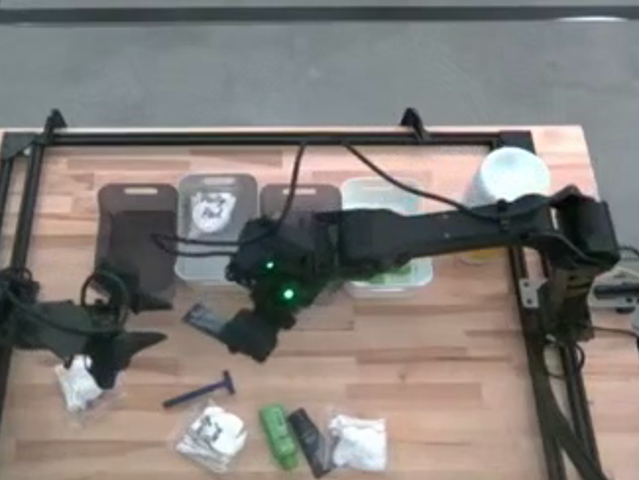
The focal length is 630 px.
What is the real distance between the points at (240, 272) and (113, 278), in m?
0.17
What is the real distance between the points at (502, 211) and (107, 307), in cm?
50.3
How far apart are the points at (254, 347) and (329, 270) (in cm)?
12.9
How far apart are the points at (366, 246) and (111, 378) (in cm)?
39.8
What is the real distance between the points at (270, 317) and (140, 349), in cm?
20.4
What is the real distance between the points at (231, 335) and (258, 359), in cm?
4.3
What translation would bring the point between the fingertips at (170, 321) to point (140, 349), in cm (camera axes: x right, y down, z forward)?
-3.8, 3.5, -2.1
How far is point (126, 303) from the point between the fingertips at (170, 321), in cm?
8.6
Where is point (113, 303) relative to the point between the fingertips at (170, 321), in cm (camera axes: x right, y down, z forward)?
-6.7, -3.3, -6.3
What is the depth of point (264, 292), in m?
0.79
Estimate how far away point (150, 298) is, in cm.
86.6
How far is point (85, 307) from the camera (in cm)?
81.8
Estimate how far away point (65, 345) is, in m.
0.71
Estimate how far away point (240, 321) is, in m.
0.74
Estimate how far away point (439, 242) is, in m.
0.68
